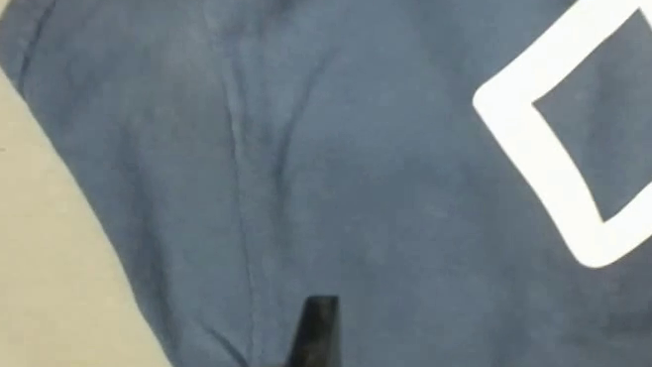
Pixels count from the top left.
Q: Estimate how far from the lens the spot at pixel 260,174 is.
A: It's roughly 292 millimeters from the lens.
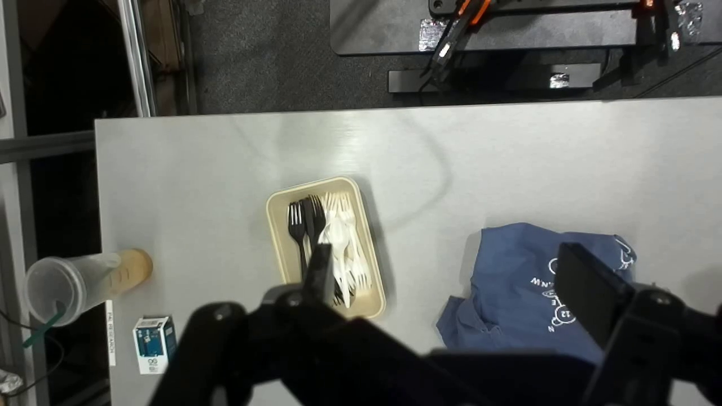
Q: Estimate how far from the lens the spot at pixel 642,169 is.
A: It's roughly 574 millimeters from the lens.
